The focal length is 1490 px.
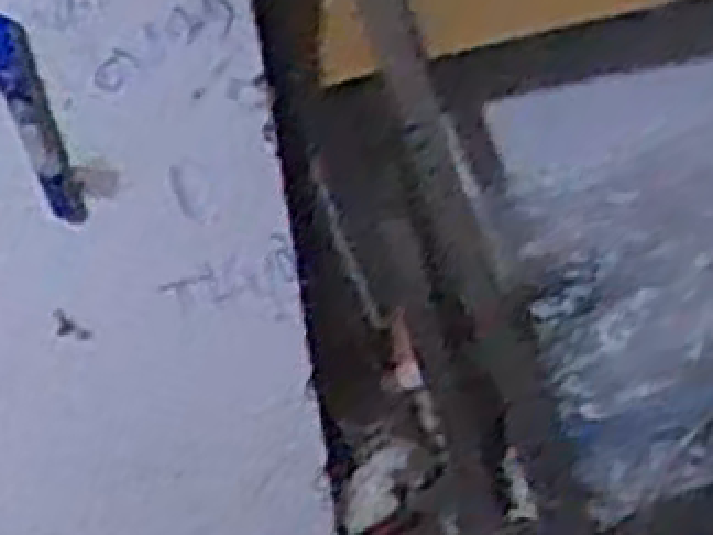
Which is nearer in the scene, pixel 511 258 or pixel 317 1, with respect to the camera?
pixel 317 1

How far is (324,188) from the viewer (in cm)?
106.1

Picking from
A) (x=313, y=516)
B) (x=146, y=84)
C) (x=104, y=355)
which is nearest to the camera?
(x=146, y=84)

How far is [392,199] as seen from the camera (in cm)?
109.4

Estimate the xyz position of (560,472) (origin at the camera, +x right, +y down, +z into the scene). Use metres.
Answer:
(0.155, 0.155, 1.126)

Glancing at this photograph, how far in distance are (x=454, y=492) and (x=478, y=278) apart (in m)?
0.166

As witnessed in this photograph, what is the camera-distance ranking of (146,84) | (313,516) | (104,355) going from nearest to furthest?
(146,84) < (104,355) < (313,516)

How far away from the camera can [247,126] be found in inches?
35.47

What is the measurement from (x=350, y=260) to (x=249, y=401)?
159 millimetres

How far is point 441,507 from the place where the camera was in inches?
44.58

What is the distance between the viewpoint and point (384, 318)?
3.803 feet

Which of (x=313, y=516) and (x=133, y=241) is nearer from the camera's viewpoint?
(x=133, y=241)

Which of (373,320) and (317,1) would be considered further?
(373,320)

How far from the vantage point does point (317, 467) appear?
3.472 ft

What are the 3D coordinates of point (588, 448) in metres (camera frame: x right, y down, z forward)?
(0.176, 0.136, 1.122)

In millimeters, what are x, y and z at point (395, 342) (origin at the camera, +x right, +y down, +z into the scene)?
(30, 59, 1175)

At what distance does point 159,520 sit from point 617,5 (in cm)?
47.8

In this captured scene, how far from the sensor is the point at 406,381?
1196mm

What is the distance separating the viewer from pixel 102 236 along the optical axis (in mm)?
910

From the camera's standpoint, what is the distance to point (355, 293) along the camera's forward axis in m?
1.138

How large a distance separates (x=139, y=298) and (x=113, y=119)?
0.396 ft

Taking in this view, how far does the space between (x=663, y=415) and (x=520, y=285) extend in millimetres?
150

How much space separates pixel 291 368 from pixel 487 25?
0.263 m
